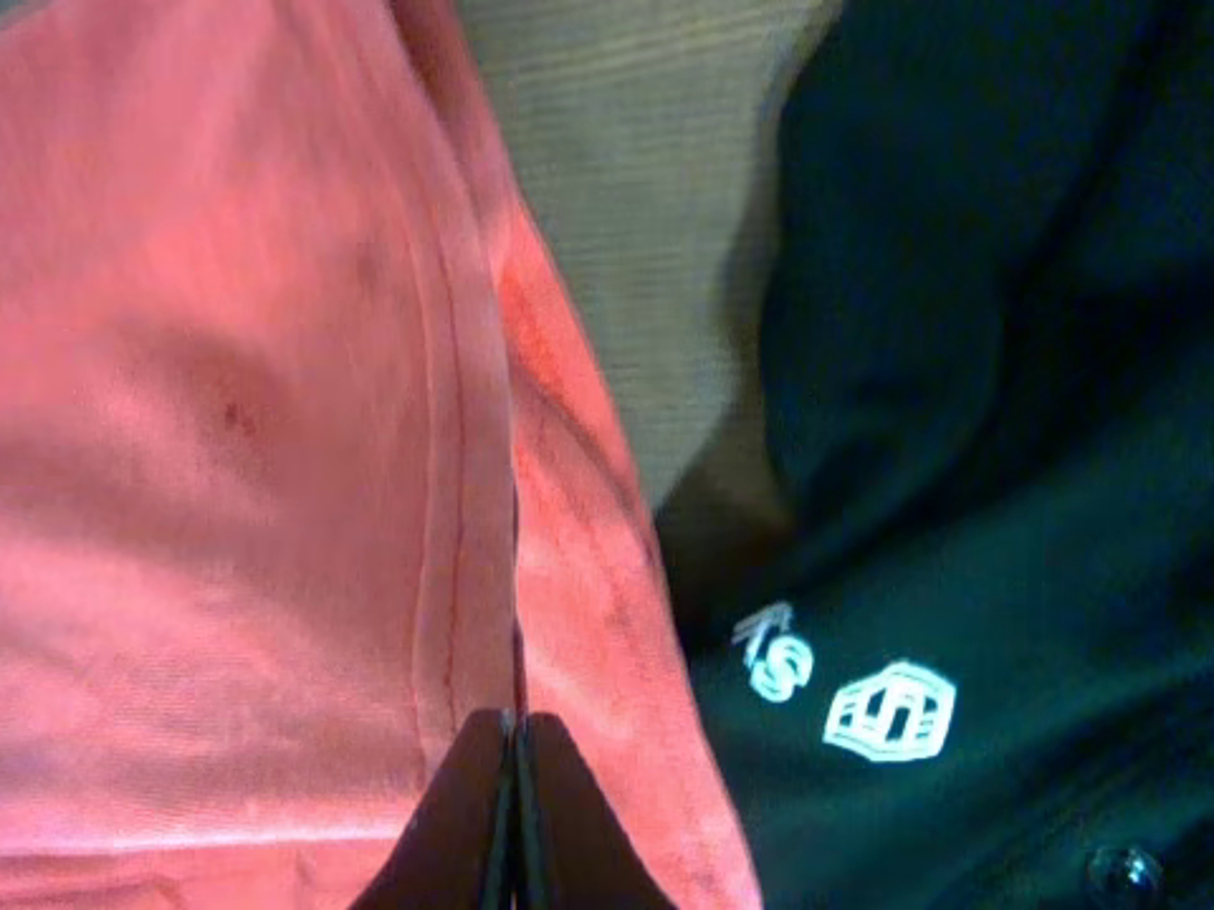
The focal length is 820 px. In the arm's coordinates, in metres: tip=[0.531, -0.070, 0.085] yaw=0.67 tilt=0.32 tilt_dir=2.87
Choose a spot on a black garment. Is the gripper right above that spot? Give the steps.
Black garment: pixel (1043, 329)
Spot straight below the gripper: (584, 560)
Error right in the image ≈ 0.081 m
Error up in the image ≈ 0.048 m
Image right, in the arm's axes = (cos(yaw), sin(yaw)) = (cos(0.67), sin(0.67)) = (0.784, 0.621)
Image up, in the arm's axes = (-sin(yaw), cos(yaw)) = (-0.621, 0.784)
Move = error right × image right + error up × image up = 0.081 × (0.784, 0.621) + 0.048 × (-0.621, 0.784) = (0.034, 0.088) m
Target = tip + move = (0.531, -0.070) + (0.034, 0.088) = (0.565, 0.018) m
Length of the move = √(0.034² + 0.088²) = 0.094 m
Lined up (within 0.02 m)? 0.094 ≥ 0.02, so no
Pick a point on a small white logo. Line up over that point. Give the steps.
Small white logo: pixel (891, 706)
Spot straight below the gripper: (584, 560)
Error right in the image ≈ 0.059 m
Error up in the image ≈ -0.022 m
Image right, in the arm's axes = (cos(yaw), sin(yaw)) = (cos(0.67), sin(0.67)) = (0.784, 0.621)
Image up, in the arm's axes = (-sin(yaw), cos(yaw)) = (-0.621, 0.784)
Move = error right × image right + error up × image up = 0.059 × (0.784, 0.621) + (-0.022) × (-0.621, 0.784) = (0.060, 0.019) m
Target = tip + move = (0.531, -0.070) + (0.060, 0.019) = (0.591, -0.051) m
Length of the move = √(0.060² + 0.019²) = 0.063 m
Lined up already (within 0.02 m)? 0.063 ≥ 0.02, so no
